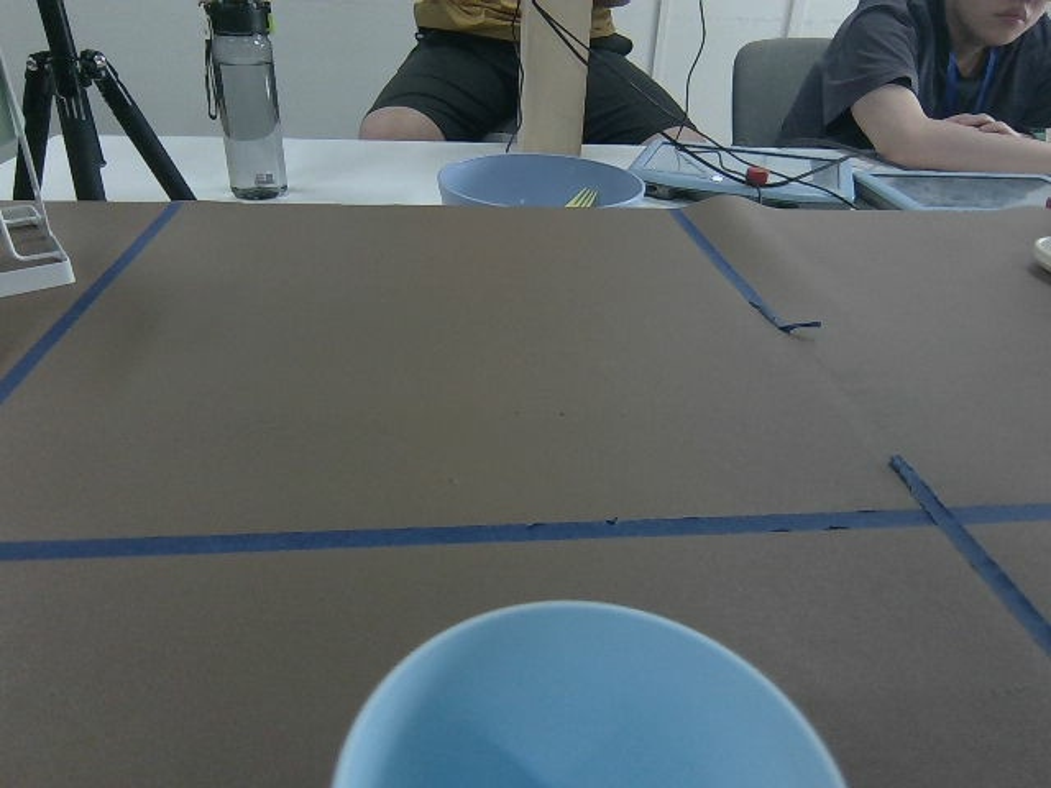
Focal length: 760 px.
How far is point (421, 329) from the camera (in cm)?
43.3
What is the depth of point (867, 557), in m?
0.288
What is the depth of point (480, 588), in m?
0.266
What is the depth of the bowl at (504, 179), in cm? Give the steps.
Physical size ≈ 19.6 cm
Edges: (439, 179), (639, 179)
Size in the image = 639 - 439 = 200 px
Depth = focal length × physical size / size in the image = 760 × 19.6 / 200 = 74.5 cm
